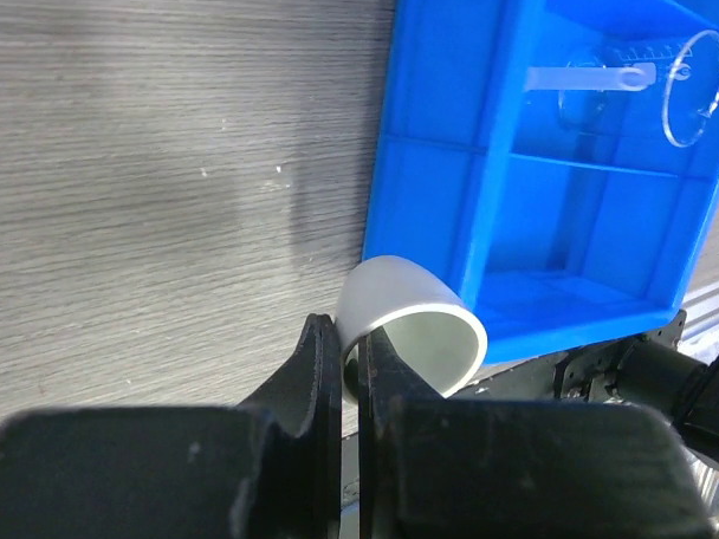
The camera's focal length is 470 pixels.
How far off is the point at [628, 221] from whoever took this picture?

About 12.1 inches

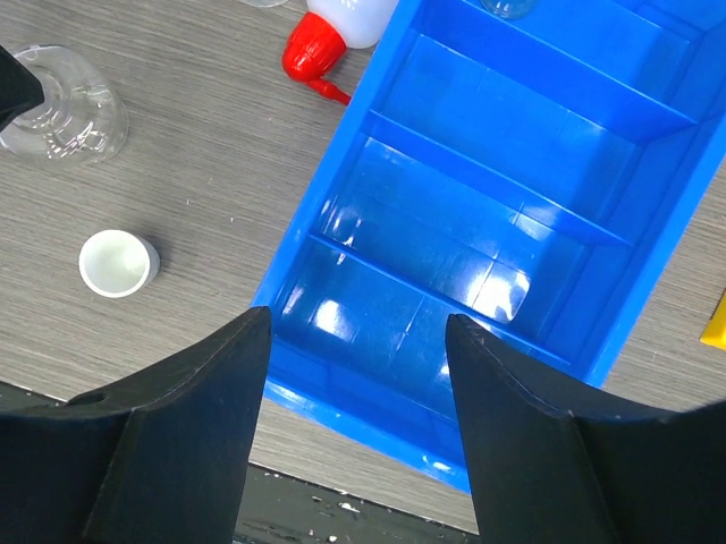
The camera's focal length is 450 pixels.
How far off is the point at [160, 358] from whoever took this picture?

About 13.1 inches

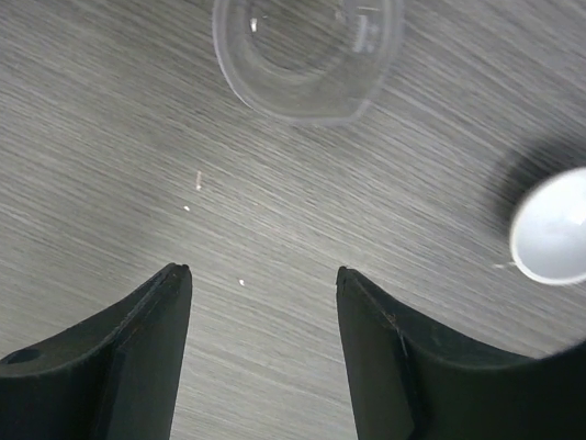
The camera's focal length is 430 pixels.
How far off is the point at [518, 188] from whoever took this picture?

About 9.2 inches

